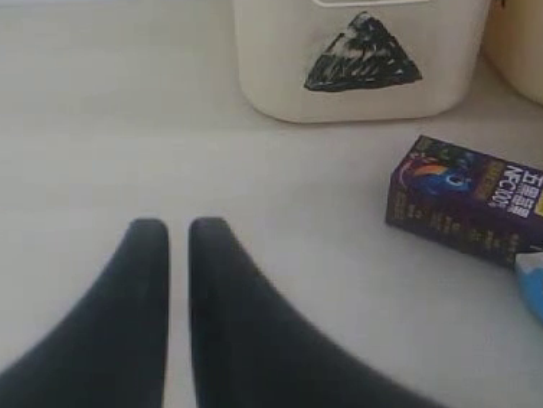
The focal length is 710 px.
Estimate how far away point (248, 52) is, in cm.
47.7
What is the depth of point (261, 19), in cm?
44.8
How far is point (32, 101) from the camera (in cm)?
54.7
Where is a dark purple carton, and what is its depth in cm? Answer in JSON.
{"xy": [490, 208], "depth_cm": 35.5}
